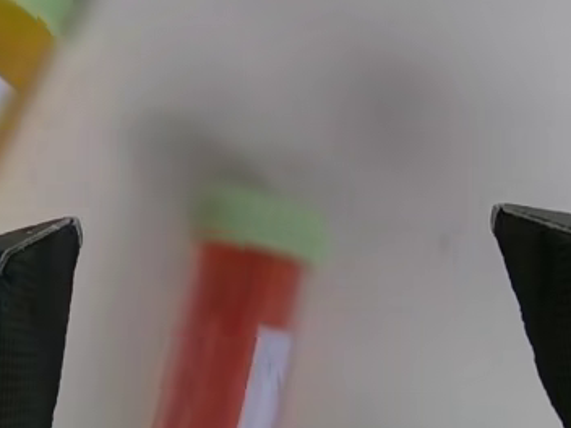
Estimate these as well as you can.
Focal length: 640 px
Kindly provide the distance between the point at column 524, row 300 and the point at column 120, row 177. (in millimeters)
I'd say 109 millimeters.
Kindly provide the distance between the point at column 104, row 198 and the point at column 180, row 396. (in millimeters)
I'd say 56 millimeters.
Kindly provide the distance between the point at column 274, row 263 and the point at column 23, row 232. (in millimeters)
I'd say 71 millimeters.
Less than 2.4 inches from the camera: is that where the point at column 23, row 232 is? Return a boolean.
False
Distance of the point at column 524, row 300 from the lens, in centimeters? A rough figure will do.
Looks like 10 centimeters.
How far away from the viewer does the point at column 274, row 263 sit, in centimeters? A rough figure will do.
Depth: 15 centimeters.
